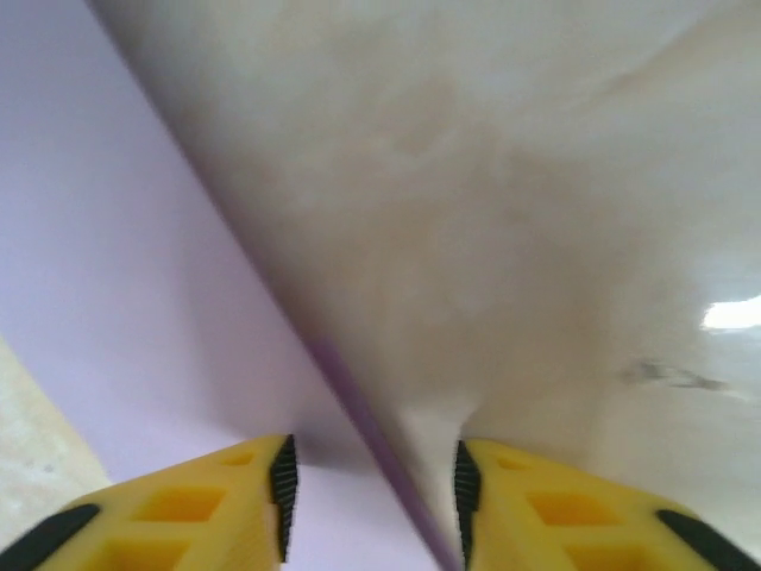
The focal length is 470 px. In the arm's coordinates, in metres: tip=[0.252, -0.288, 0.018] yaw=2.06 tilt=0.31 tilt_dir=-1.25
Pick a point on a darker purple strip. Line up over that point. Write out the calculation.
Darker purple strip: at (337, 374)
Going straight down, the gripper lands at: (385, 441)
Gap right in the picture: about -0.011 m
Gap up in the picture: about 0.014 m
Picture right, in the arm's axes = (cos(yaw), sin(yaw)) = (cos(2.06), sin(2.06)) = (-0.470, 0.883)
Picture up, in the arm's axes = (-sin(yaw), cos(yaw)) = (-0.883, -0.470)
Move = gap right * picture right + gap up * picture up = -0.011 * (-0.470, 0.883) + 0.014 * (-0.883, -0.470) = (-0.007, -0.016) m
Goal = tip + move = (0.252, -0.288) + (-0.007, -0.016) = (0.245, -0.304) m
Length of the move = sqrt((-0.007)^2 + (-0.016)^2) = 0.017 m
Lined up before the move (within 0.02 m)? 0.017 < 0.02, so yes
